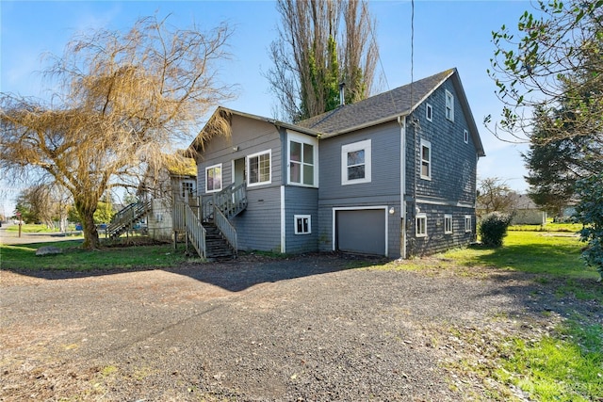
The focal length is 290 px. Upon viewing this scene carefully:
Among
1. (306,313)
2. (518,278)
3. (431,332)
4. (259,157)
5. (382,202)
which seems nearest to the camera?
(431,332)

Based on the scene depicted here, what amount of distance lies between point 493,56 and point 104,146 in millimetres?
12001

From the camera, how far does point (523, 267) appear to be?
8.91 m

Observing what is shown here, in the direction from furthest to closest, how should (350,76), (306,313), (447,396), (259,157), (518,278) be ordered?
(350,76)
(259,157)
(518,278)
(306,313)
(447,396)

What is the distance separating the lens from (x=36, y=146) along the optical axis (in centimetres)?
1130

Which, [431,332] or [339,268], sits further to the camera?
[339,268]

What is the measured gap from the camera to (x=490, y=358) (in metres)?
3.36

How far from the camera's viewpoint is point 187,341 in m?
3.74

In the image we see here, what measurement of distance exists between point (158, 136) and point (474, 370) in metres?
12.5

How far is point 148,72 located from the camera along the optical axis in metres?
11.5

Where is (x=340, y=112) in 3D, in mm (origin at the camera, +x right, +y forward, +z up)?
(1973, 14836, 4470)

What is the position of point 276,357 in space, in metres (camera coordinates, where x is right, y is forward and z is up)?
(-0.28, 3.32, -1.77)

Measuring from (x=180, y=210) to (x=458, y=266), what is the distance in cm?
1033

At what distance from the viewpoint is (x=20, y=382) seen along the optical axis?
283 centimetres

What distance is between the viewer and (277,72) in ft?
88.9

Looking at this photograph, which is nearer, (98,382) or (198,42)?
(98,382)

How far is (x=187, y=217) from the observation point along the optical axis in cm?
1142

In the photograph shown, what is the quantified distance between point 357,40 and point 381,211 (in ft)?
64.8

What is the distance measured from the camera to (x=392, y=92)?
44.4ft

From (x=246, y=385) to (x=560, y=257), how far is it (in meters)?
13.4

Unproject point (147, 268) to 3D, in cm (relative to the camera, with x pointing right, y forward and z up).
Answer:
(-476, 909, -210)

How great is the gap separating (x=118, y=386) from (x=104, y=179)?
10.7 m

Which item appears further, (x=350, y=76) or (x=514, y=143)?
(x=350, y=76)
